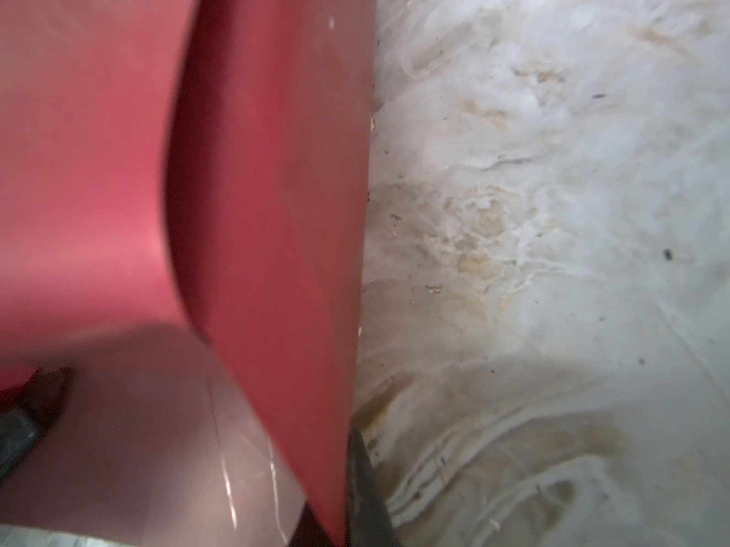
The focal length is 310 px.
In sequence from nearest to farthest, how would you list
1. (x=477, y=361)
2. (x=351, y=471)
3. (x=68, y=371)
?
1. (x=351, y=471)
2. (x=477, y=361)
3. (x=68, y=371)

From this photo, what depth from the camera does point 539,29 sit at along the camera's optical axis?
11.0 cm

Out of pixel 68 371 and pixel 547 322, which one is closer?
pixel 547 322

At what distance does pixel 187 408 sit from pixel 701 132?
0.185m

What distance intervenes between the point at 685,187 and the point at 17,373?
0.765 feet

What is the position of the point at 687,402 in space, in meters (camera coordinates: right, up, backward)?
(0.084, -0.031, -0.086)

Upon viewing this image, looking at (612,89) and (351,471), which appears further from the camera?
(612,89)

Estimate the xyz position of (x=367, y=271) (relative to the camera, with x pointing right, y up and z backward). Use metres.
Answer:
(0.000, 0.001, -0.106)

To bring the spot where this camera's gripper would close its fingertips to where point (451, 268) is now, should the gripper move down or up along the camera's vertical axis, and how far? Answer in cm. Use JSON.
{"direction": "up", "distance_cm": 5.1}

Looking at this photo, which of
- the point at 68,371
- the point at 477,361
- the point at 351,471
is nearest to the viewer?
the point at 351,471

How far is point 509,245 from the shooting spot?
100mm

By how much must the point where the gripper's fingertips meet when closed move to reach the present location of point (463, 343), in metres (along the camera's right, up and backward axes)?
(0.037, 0.029, -0.003)

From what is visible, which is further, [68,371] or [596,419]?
[68,371]

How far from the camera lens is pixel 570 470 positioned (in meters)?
0.088

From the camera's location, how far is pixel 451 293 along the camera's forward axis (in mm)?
100

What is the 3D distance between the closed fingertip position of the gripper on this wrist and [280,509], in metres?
0.032

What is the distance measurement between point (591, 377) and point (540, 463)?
1.05 inches

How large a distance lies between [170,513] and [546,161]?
17.0cm

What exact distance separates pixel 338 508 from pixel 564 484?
0.208 ft

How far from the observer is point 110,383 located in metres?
0.115

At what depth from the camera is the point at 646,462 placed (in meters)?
0.085

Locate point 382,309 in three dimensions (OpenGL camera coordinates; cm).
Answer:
(0.5, -1.1, -10.3)

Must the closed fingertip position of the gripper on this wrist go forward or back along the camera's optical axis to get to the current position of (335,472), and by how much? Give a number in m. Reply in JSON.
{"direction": "back", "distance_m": 0.020}

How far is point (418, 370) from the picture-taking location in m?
0.098

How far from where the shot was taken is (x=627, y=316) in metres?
0.091

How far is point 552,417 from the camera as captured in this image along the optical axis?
0.296ft

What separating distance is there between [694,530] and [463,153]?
112 mm
